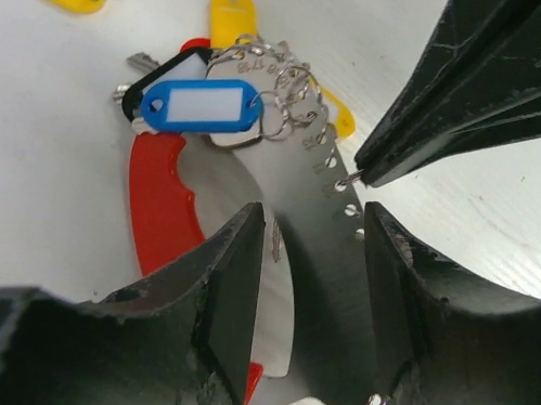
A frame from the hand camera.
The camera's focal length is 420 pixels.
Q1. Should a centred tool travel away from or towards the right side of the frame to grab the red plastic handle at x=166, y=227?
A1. away from

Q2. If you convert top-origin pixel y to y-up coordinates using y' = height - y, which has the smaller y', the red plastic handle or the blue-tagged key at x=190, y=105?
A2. the red plastic handle

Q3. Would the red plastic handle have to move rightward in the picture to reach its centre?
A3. yes

